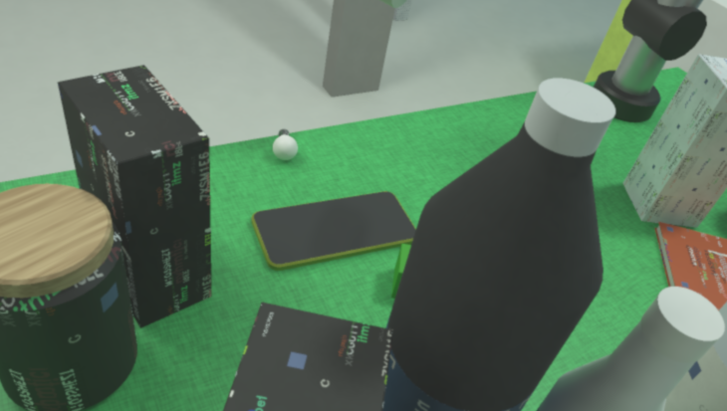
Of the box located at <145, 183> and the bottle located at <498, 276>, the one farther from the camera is the box.
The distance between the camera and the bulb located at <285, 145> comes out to 644 millimetres.
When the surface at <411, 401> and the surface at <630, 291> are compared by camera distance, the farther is the surface at <630, 291>.
